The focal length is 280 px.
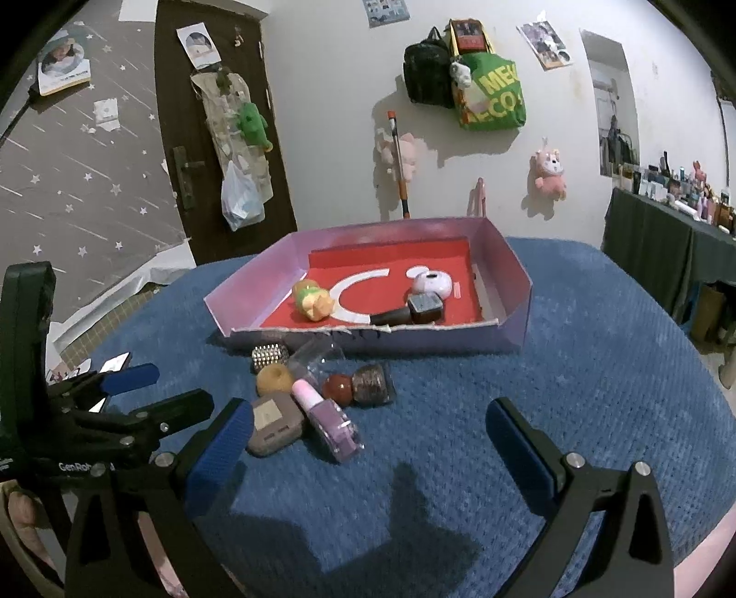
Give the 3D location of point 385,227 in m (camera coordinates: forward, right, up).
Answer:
(0.409, 0.024, 0.138)

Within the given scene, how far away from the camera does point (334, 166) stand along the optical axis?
137.2cm

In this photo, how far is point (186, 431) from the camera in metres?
0.20

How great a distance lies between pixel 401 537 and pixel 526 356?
0.18m

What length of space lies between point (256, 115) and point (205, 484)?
4.699 feet

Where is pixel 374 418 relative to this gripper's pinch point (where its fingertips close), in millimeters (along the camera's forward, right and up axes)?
(71, 3, -37)

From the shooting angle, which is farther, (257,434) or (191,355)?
(191,355)

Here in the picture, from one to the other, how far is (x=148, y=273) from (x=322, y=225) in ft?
3.58

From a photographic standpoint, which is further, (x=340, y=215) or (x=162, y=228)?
(x=340, y=215)

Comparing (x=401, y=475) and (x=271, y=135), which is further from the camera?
(x=271, y=135)

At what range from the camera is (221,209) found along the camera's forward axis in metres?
1.02

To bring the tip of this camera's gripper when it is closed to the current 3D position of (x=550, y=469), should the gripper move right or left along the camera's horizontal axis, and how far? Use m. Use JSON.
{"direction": "right", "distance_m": 0.051}

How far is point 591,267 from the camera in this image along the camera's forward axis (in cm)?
34.3

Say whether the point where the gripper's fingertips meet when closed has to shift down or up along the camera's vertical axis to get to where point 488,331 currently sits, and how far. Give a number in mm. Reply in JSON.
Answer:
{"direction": "up", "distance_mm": 27}

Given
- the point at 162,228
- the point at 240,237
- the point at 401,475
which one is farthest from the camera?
the point at 240,237

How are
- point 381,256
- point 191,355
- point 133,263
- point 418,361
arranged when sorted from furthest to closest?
point 133,263 → point 381,256 → point 191,355 → point 418,361

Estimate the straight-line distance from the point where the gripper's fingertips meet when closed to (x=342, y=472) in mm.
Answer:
76

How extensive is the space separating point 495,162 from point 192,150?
137.0 cm

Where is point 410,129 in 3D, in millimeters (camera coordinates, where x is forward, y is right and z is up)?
(1156, 206, 941)

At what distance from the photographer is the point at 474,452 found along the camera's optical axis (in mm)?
161

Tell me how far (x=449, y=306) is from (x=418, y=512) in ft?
0.73

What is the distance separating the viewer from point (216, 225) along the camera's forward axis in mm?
1008

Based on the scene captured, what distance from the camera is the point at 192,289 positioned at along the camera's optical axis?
52.1 cm

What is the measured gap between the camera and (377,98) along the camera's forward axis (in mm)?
1093

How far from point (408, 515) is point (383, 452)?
1.96 inches

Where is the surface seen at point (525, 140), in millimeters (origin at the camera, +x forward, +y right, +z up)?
(1016, 762, 872)

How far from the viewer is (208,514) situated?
0.452 feet
